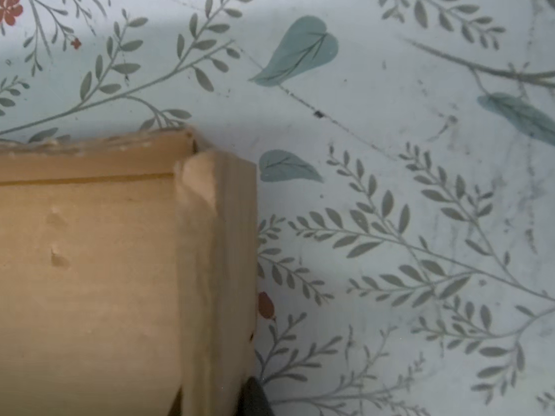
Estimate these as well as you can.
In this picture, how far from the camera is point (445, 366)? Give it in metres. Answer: ~0.130 metres.
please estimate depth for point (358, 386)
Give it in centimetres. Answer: ~12.9 centimetres.
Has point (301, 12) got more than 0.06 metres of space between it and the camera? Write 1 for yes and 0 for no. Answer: 1
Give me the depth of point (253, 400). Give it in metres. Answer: ~0.083 metres.
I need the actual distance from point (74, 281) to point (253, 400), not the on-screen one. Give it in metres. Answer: ~0.084 metres.
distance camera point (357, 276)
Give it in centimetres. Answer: ~12.8 centimetres.
